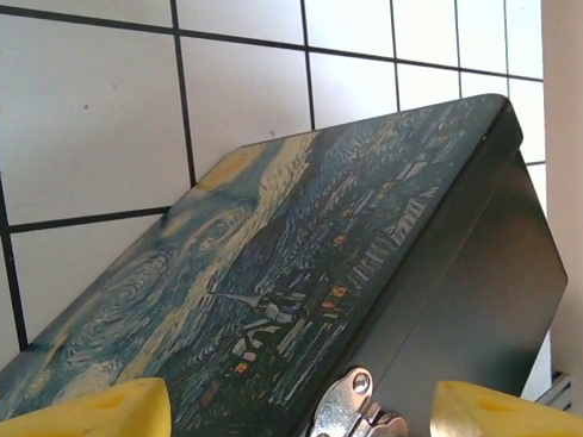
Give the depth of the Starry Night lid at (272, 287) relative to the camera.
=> 0.140 metres
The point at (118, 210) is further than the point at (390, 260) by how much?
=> 0.134 metres
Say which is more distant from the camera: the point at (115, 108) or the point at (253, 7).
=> the point at (253, 7)
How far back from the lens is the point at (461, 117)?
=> 0.155 metres
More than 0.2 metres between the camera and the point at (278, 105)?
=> yes
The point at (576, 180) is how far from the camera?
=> 0.619 metres
